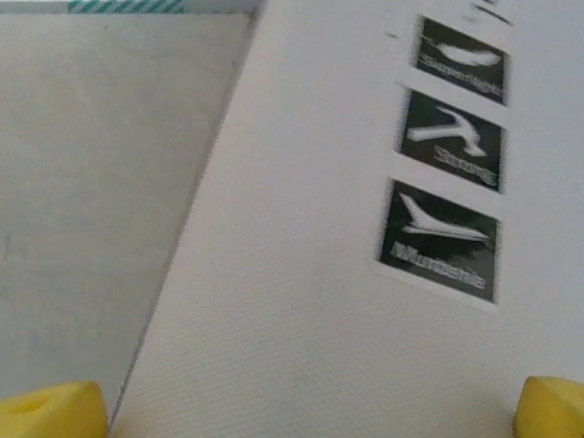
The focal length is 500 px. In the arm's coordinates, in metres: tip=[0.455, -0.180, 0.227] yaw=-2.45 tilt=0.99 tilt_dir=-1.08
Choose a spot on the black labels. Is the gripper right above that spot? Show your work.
Black labels: at (451, 141)
Going straight down, the gripper lands at: (313, 408)
Gap right in the picture ≈ 0.038 m
Gap up in the picture ≈ 0.068 m
Picture right, in the arm's axes = (cos(yaw), sin(yaw)) = (cos(-2.45), sin(-2.45)) = (-0.770, -0.638)
Picture up, in the arm's axes = (-sin(yaw), cos(yaw)) = (0.638, -0.770)
Move = gap right * picture right + gap up * picture up = 0.038 * (-0.770, -0.638) + 0.068 * (0.638, -0.770) = (0.014, -0.077) m
Target = tip + move = (0.455, -0.180) + (0.014, -0.077) = (0.469, -0.257) m
Length of the move = sqrt(0.014^2 + (-0.077)^2) = 0.078 m
Lined up (within 0.02 m)? 0.078 >= 0.02, so no
